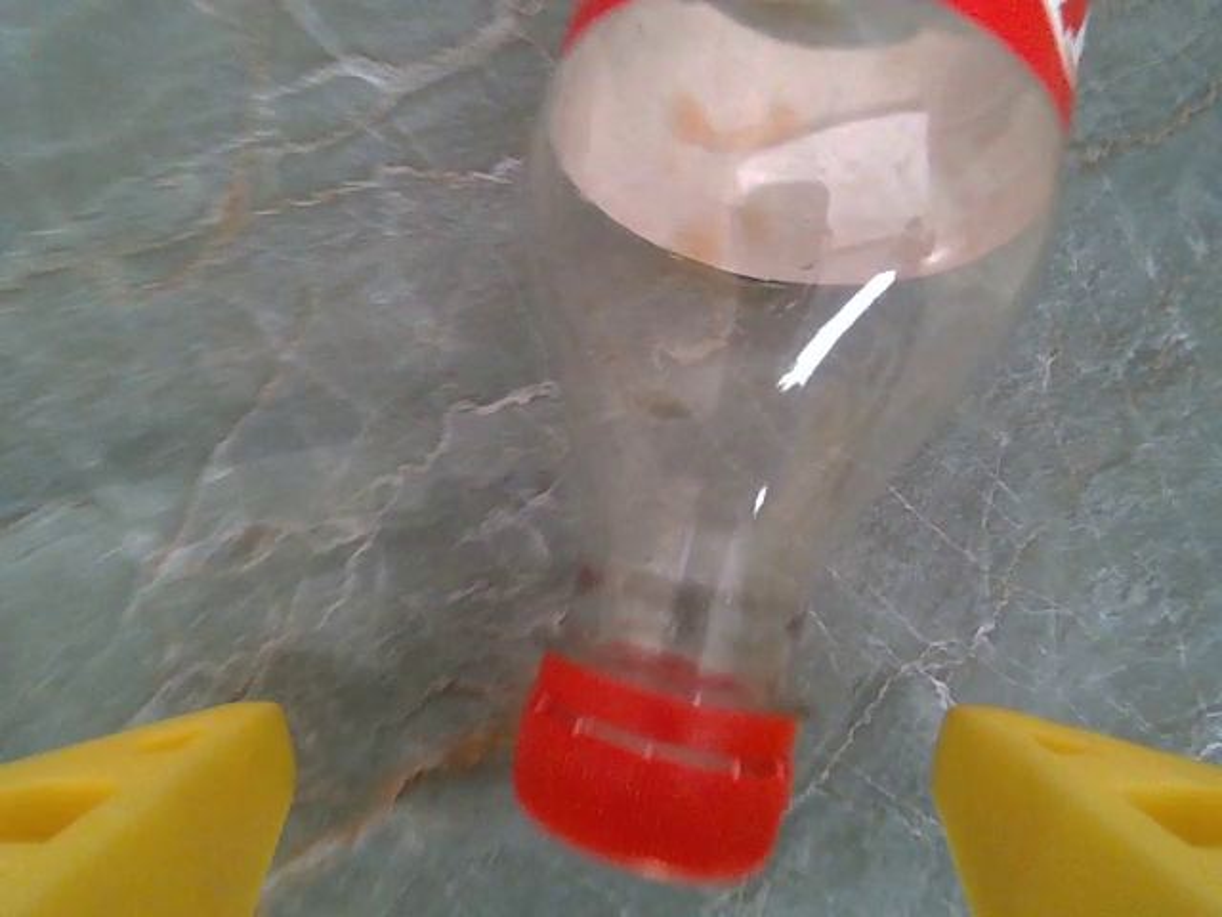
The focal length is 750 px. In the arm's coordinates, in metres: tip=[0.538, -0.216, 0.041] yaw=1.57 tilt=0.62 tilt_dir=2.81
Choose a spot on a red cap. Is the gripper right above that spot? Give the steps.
Red cap: pixel (655, 782)
Going straight down, the gripper lands at: (611, 738)
Offset right in the image ≈ -0.001 m
Offset up in the image ≈ 0.001 m
Image right, in the arm's axes = (cos(yaw), sin(yaw)) = (cos(1.57), sin(1.57)) = (0.001, 1.000)
Image up, in the arm's axes = (-sin(yaw), cos(yaw)) = (-1.000, 0.001)
Move = offset right × image right + offset up × image up = -0.001 × (0.001, 1.000) + 0.001 × (-1.000, 0.001) = (-0.001, -0.001) m
New position = tip + move = (0.538, -0.216) + (-0.001, -0.001) = (0.537, -0.217) m
Length of the move = √((-0.001)² + (-0.001)²) = 0.001 m
Lined up (within 0.02 m)? 0.001 < 0.02, so yes
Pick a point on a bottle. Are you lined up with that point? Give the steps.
Bottle: pixel (867, 132)
Going straight down, the gripper lands at: (611, 738)
Offset right in the image ≈ 0.022 m
Offset up in the image ≈ 0.065 m
Image right, in the arm's axes = (cos(yaw), sin(yaw)) = (cos(1.57), sin(1.57)) = (0.001, 1.000)
Image up, in the arm's axes = (-sin(yaw), cos(yaw)) = (-1.000, 0.001)
Move = offset right × image right + offset up × image up = 0.022 × (0.001, 1.000) + 0.065 × (-1.000, 0.001) = (-0.065, 0.022) m
New position = tip + move = (0.538, -0.216) + (-0.065, 0.022) = (0.473, -0.194) m
Length of the move = √((-0.065)² + 0.022²) = 0.069 m
Lined up (within 0.02 m)? 0.069 ≥ 0.02, so no
